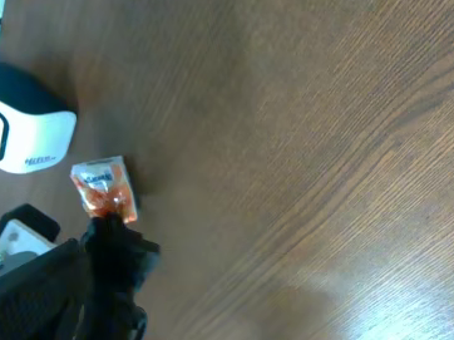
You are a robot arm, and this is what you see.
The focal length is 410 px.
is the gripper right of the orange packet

yep

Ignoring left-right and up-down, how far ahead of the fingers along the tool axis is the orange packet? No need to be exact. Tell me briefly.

Looks like 11 inches.

